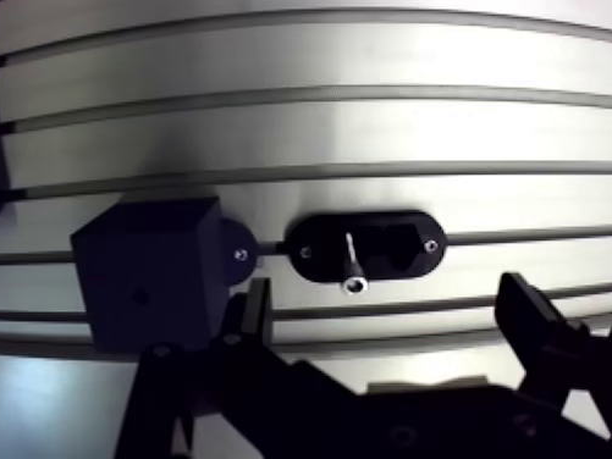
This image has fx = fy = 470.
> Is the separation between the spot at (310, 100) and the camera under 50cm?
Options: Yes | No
Yes
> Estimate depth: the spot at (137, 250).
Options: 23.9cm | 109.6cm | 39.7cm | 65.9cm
23.9cm
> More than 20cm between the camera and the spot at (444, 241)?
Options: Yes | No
Yes
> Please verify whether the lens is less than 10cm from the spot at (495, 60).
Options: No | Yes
No
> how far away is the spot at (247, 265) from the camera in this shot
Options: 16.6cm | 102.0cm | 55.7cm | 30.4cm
30.4cm
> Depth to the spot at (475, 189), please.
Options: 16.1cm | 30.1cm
30.1cm
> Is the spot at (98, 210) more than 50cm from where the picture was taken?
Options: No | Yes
No
